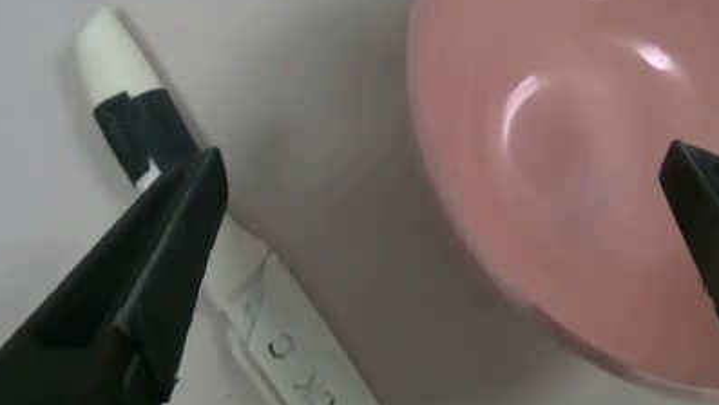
Is the camera more than 5 inches away from the white utensil at (279, 366)? Answer: yes
please estimate depth for the pink bowl at (696, 94) Answer: 8.0 inches
distance camera pixel (585, 203) Answer: 7.9 inches
What is the depth value of pixel (517, 188)? Answer: 7.8 inches
How far does the camera sit from pixel (368, 373)? Answer: 7.6 inches
